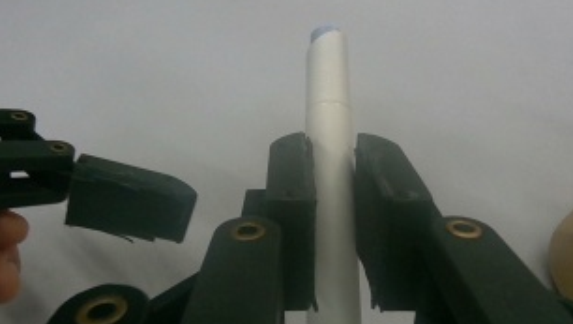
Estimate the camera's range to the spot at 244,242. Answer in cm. about 6.7 cm
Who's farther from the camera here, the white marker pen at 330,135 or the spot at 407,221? the white marker pen at 330,135
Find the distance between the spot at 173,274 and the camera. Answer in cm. about 17.7 cm
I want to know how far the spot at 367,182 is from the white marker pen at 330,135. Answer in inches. about 0.7 in
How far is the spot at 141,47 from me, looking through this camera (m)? about 0.283 m
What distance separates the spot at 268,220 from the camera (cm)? about 7.3 cm
